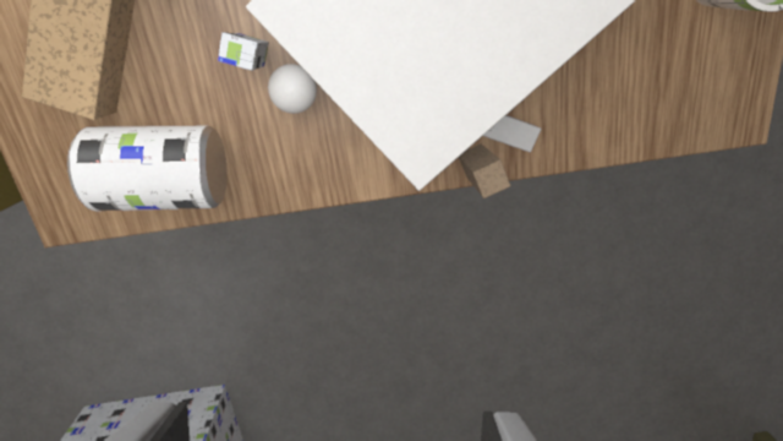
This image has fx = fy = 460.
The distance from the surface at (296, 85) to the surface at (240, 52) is 5.2cm.
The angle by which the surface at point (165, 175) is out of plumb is 85 deg.
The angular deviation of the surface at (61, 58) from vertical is 90 deg.
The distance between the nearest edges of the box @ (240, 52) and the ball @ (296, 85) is 1.1cm.
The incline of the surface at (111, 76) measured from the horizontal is 90 deg.
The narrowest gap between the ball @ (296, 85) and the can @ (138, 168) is 5.8cm.
